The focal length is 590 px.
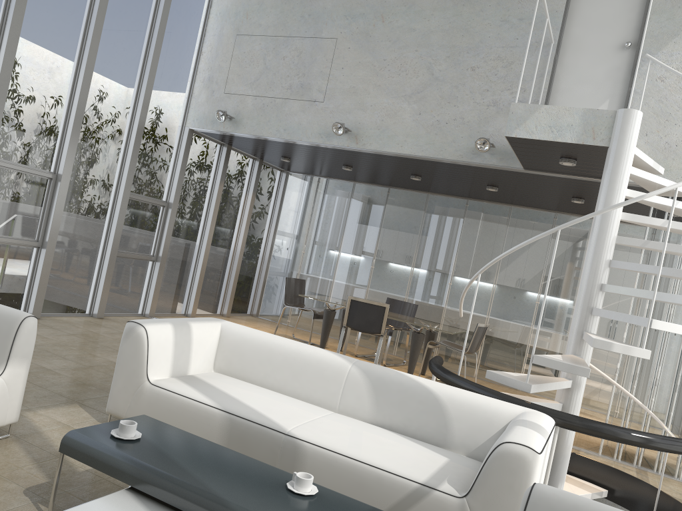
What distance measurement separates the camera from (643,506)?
5.15 meters

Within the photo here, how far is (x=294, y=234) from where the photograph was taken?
10.5m

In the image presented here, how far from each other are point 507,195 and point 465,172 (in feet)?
4.19

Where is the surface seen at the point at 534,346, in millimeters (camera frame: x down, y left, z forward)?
(616, -1312, 4004)

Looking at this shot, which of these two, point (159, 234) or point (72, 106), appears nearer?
point (72, 106)

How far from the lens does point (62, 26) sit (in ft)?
20.7

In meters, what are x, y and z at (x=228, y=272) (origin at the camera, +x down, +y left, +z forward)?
(0.28, 1.88, 9.83)

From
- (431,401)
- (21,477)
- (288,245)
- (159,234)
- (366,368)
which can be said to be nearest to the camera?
(21,477)

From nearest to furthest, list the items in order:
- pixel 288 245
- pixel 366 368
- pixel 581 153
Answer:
1. pixel 366 368
2. pixel 581 153
3. pixel 288 245

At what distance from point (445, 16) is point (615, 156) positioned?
9.92 ft

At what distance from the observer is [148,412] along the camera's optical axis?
142 inches

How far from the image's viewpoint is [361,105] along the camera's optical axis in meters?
7.12

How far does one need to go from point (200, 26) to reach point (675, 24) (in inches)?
228

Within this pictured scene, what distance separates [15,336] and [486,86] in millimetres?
5260

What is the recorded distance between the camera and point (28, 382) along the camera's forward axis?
4.32 metres

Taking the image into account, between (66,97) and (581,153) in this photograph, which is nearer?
(581,153)

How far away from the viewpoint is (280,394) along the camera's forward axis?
3949 millimetres

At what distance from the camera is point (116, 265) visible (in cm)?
761

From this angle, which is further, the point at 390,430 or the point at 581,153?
the point at 581,153

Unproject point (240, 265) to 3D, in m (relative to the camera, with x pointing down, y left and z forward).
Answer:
(0.16, 1.68, 9.92)

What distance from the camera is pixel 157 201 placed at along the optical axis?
8.01m

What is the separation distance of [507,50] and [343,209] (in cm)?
436

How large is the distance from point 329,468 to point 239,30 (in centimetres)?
654
